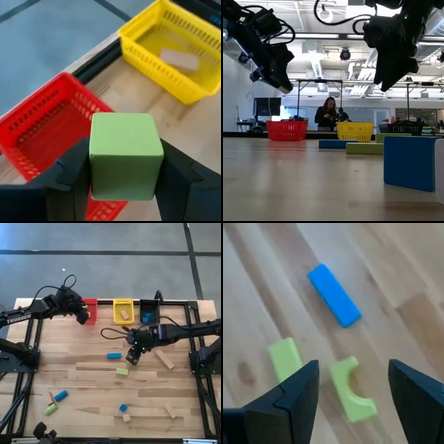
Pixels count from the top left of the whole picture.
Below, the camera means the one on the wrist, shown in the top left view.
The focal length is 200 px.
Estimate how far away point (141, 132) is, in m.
0.09
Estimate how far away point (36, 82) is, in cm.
120.5
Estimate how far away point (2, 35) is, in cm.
136.1
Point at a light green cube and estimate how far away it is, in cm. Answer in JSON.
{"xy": [126, 153], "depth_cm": 8.0}
